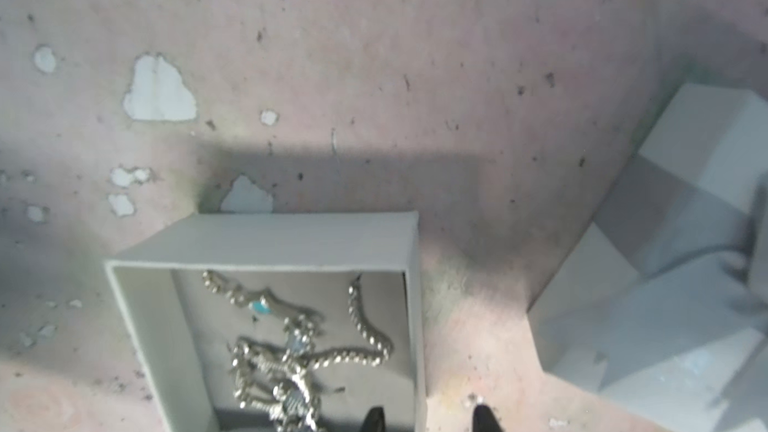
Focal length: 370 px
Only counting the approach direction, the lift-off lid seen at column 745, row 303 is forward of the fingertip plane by 0.7cm.
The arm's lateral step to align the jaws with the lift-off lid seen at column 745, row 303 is 7.6cm right.
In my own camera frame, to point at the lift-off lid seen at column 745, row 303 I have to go up.
